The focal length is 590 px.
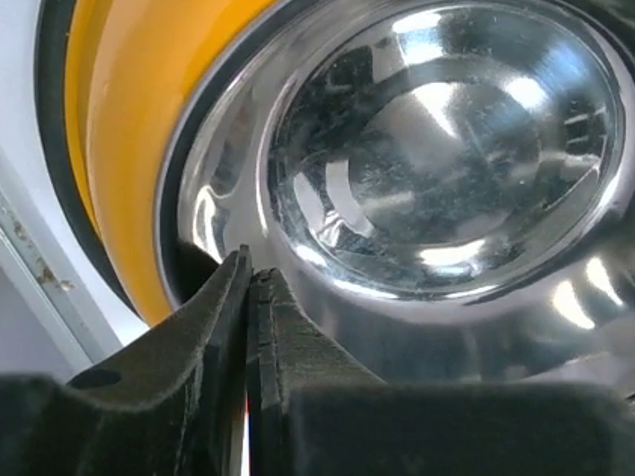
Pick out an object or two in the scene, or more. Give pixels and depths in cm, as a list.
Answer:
- steel bowl (451, 137): 15.4 cm

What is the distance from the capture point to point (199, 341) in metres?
0.094

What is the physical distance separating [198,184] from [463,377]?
98mm

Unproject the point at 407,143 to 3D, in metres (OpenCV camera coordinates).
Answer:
(0.023, -0.025, 0.154)

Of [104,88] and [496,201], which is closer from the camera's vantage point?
[104,88]

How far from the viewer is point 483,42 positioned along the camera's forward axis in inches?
5.40

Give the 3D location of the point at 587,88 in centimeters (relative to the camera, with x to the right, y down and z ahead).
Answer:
(6.4, -3.6, 14.3)

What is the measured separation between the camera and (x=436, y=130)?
152 mm

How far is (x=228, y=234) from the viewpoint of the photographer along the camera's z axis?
14.6 centimetres

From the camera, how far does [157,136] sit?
0.114 meters

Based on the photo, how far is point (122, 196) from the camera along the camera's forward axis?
125mm

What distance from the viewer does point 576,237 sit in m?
0.164

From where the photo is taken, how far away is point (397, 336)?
0.177 meters

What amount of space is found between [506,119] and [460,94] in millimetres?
14

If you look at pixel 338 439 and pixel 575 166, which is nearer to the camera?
pixel 338 439

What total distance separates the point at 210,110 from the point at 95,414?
0.078 metres

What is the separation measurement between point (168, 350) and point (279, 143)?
7.1 cm

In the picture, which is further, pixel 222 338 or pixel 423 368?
pixel 423 368
